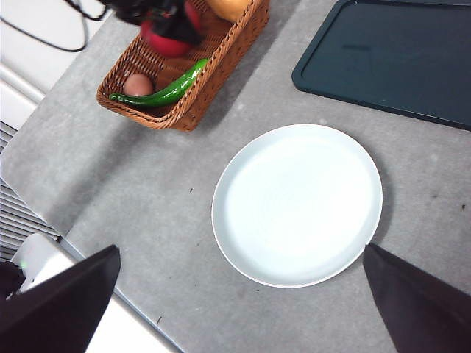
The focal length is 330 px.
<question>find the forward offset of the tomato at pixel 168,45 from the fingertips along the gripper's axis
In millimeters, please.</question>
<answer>418 millimeters.</answer>
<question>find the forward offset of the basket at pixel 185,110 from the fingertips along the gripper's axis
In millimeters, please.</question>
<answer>326 millimeters.</answer>
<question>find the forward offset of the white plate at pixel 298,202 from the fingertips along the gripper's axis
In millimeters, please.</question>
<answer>223 millimeters.</answer>
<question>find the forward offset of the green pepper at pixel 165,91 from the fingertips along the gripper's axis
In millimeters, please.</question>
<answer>406 millimeters.</answer>
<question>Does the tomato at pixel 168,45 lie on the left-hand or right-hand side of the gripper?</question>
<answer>Left.</answer>
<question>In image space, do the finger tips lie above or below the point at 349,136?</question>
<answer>Below.</answer>
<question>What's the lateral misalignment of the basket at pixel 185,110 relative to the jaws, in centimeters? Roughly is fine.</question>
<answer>7 centimeters left.</answer>
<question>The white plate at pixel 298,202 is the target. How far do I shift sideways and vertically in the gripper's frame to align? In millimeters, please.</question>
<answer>62 millimeters right, 87 millimeters down.</answer>
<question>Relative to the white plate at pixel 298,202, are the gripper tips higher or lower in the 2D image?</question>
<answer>Lower.</answer>
